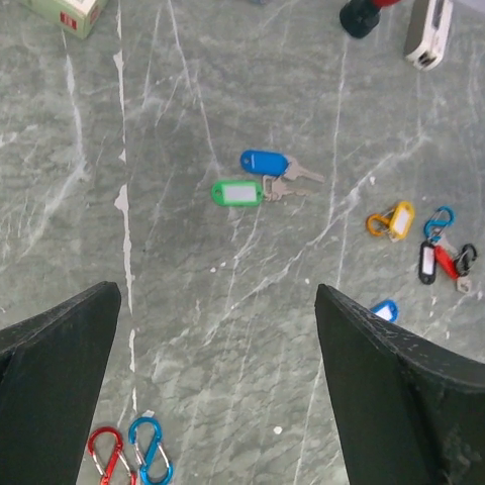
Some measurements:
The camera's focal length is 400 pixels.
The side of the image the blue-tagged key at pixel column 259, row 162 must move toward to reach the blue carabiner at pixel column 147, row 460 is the left.
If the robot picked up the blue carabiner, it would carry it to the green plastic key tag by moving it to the right in the frame.
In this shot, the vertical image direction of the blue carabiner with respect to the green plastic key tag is down.
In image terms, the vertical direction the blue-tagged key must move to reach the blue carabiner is down.
